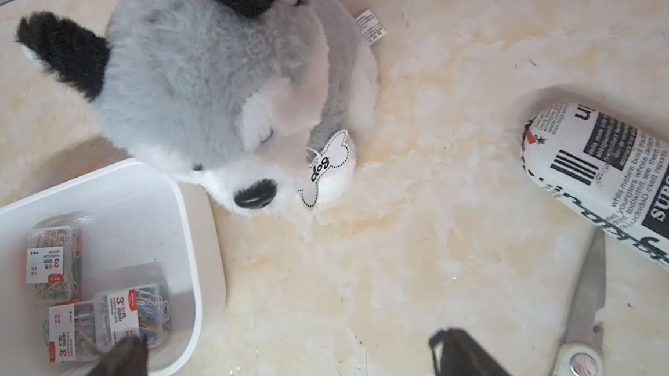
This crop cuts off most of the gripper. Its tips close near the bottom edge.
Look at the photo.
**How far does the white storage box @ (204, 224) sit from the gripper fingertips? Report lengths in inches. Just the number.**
10.2

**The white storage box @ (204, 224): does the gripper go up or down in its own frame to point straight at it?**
down

